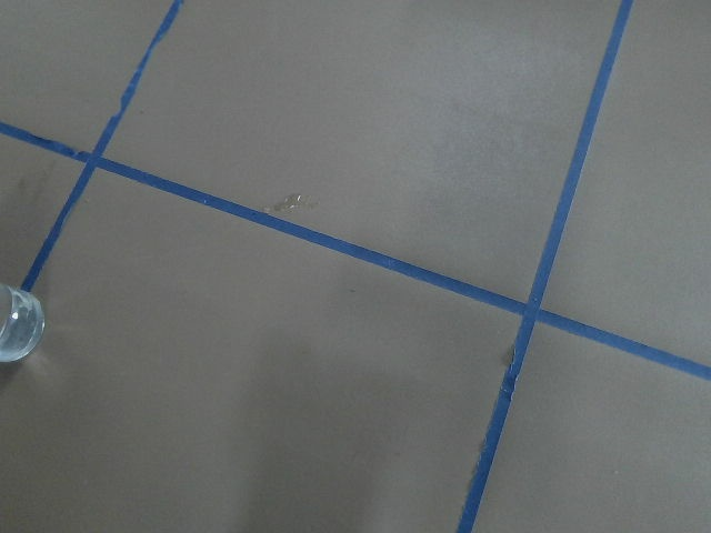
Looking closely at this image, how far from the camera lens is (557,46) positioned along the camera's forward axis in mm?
464

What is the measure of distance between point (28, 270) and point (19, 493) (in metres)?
0.179

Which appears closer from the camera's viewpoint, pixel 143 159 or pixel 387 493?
pixel 387 493

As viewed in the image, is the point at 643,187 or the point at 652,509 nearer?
the point at 652,509

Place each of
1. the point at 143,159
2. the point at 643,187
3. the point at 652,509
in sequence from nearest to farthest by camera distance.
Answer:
1. the point at 652,509
2. the point at 643,187
3. the point at 143,159

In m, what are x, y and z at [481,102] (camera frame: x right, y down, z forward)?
(0.110, -0.144, 0.455)

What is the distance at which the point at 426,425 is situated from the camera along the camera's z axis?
39.3 cm

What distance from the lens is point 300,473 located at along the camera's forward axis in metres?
0.389

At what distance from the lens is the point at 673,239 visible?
0.417 metres

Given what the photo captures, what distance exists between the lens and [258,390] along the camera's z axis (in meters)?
0.406

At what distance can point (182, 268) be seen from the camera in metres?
0.432

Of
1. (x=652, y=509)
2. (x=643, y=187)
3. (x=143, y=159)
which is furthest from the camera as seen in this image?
(x=143, y=159)

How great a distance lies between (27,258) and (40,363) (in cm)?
9.3

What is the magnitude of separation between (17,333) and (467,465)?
36.2cm

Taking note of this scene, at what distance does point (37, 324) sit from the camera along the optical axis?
0.421 m

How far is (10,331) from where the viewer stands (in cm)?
39.4

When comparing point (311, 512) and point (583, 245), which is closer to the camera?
point (311, 512)

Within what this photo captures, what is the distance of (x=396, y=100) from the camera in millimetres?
459

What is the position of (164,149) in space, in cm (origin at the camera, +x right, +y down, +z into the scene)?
(-17.2, -10.3, 46.0)

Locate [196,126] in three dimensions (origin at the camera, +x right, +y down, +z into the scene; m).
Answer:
(-0.145, -0.125, 0.464)

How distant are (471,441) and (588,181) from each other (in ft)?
0.770

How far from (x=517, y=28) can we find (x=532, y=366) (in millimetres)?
305

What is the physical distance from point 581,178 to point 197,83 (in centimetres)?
35.2
